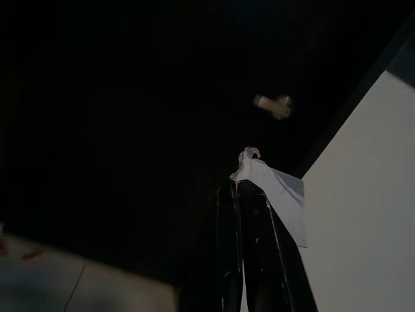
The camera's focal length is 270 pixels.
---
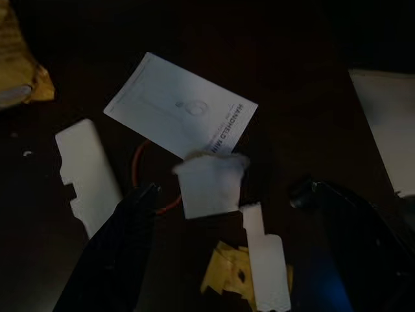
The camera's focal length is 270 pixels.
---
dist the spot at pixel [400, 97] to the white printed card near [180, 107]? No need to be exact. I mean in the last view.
108 cm
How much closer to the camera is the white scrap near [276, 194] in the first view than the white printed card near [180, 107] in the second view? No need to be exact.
6 cm
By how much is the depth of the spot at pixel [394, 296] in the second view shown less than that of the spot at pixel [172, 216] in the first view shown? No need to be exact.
84 cm
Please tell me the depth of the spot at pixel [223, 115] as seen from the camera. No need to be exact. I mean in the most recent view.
19 cm
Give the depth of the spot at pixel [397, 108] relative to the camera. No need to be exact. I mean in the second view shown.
96 cm
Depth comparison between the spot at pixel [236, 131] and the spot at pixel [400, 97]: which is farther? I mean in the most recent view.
the spot at pixel [400, 97]
